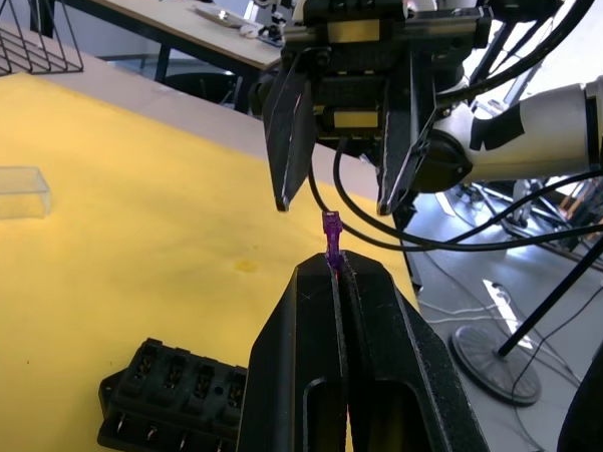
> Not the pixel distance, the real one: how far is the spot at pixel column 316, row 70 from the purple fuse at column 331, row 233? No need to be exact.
around 9 centimeters
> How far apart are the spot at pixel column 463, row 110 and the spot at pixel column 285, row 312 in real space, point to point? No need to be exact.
around 29 centimeters
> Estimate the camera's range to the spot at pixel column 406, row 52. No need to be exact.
around 15 centimeters
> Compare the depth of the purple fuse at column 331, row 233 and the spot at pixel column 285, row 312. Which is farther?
the purple fuse at column 331, row 233
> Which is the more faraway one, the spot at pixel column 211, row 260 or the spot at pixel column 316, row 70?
the spot at pixel column 211, row 260
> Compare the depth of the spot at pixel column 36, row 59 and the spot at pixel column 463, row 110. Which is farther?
the spot at pixel column 36, row 59
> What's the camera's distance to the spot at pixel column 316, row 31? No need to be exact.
around 16 centimeters
